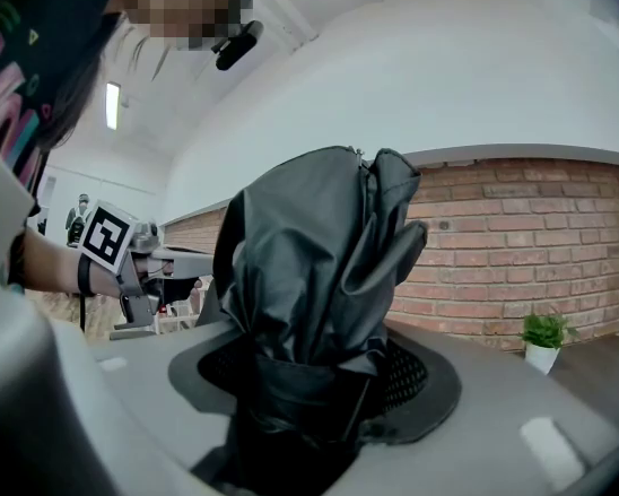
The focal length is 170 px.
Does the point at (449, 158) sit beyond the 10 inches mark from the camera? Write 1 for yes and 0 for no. 1
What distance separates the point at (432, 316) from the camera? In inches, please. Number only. 19.4
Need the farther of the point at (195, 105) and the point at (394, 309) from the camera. point at (195, 105)
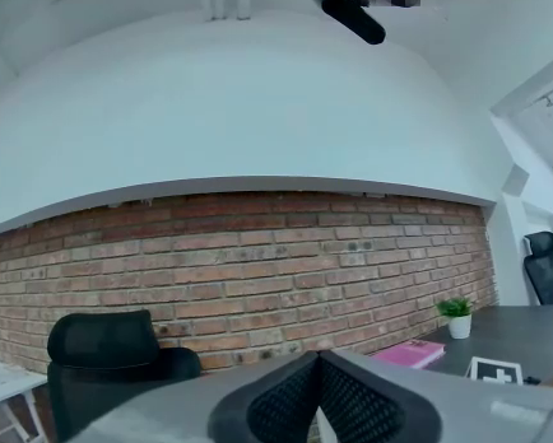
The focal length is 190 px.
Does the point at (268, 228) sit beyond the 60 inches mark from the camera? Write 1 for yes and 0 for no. 0
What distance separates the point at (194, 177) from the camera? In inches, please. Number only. 23.4
